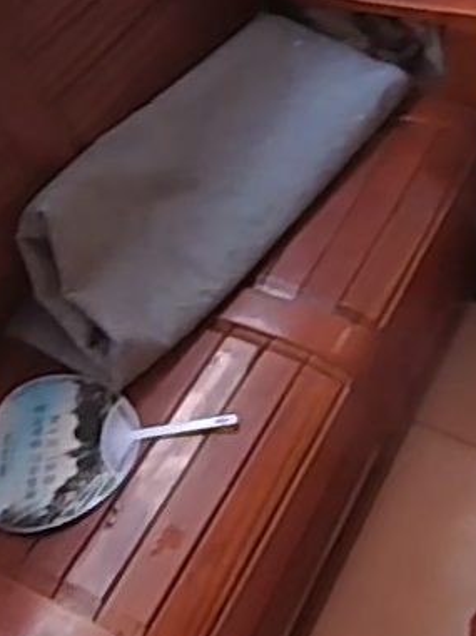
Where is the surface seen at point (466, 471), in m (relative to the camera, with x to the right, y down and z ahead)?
(0.333, 0.220, 1.462)

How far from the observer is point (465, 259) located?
1.522 m

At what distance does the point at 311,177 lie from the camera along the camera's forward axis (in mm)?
1390

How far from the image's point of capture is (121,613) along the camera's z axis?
1036 mm

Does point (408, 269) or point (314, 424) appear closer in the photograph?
point (314, 424)

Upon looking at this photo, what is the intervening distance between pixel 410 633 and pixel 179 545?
40.7 centimetres

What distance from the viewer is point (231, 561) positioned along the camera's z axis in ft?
3.515

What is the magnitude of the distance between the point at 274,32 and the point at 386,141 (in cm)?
24.6

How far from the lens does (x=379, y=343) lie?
126.9cm

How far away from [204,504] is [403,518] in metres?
0.389

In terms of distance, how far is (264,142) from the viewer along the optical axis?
1.414 metres

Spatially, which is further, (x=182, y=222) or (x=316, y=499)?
(x=182, y=222)

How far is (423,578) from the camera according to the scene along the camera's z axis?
4.453 ft

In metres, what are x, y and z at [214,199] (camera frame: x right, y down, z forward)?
(-0.033, -0.168, 1.345)

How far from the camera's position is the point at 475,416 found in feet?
4.958

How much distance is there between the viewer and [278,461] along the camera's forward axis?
1140mm

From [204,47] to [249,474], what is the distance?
0.681m

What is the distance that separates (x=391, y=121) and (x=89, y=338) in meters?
0.616

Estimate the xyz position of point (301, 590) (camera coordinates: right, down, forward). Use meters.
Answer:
(0.070, 0.303, 1.135)

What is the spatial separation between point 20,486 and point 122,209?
1.205ft
